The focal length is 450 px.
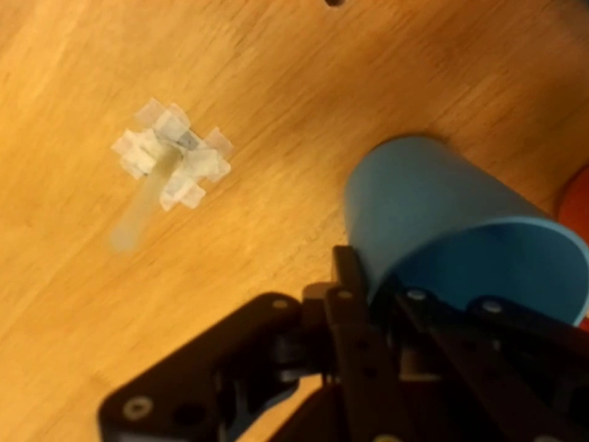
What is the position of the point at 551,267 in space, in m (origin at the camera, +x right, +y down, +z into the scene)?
(0.088, 0.016, 0.159)

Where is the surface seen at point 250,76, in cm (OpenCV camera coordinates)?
(-1.9, -6.3, 19.7)

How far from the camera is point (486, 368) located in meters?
0.092

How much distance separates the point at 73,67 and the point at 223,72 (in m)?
0.065

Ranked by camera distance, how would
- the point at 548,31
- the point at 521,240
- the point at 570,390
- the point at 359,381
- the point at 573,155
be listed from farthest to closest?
the point at 573,155 > the point at 548,31 > the point at 521,240 > the point at 570,390 > the point at 359,381

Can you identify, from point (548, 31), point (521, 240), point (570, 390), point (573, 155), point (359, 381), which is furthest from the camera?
point (573, 155)

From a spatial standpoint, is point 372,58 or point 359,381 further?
point 372,58

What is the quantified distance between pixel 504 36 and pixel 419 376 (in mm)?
158

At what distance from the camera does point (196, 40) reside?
0.189 meters

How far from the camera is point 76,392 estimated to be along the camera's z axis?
0.281 m

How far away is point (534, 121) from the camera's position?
212 mm

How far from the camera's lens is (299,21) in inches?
7.38

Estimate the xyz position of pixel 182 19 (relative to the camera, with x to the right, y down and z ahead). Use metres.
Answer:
(-0.046, -0.083, 0.185)

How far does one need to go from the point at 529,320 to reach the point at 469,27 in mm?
130

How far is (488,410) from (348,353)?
0.027 metres

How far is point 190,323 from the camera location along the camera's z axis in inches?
10.16

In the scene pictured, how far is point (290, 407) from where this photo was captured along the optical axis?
0.121 meters

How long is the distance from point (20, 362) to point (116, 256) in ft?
0.343

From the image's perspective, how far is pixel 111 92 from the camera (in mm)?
197

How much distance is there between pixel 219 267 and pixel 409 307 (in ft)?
0.453

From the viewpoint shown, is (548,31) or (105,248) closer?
(548,31)

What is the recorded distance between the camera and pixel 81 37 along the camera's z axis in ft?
0.610
